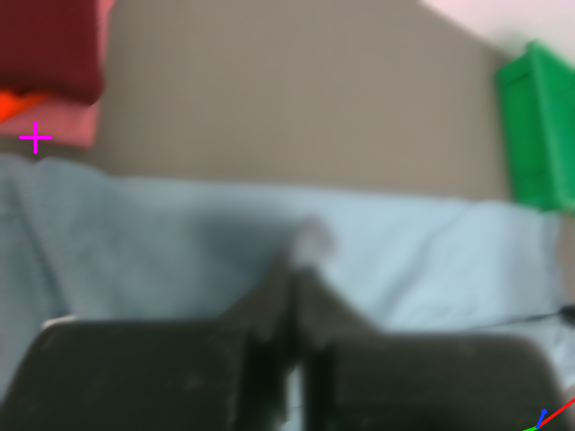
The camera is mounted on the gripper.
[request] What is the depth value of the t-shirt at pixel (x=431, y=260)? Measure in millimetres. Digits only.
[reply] 376
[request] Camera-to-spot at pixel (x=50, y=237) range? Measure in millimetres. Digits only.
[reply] 183
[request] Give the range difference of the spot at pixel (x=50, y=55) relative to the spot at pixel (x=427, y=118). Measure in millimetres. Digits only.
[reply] -253
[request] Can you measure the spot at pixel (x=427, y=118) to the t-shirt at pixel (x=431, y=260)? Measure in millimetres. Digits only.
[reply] 178
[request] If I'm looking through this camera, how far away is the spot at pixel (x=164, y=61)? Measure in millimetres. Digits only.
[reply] 264
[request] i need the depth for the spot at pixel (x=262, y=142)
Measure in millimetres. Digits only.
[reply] 298
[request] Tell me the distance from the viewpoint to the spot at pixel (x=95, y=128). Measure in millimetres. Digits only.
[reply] 230
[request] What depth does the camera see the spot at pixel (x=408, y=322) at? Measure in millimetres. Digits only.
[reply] 341
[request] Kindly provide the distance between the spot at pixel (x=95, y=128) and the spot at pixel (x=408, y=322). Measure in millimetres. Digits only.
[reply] 312
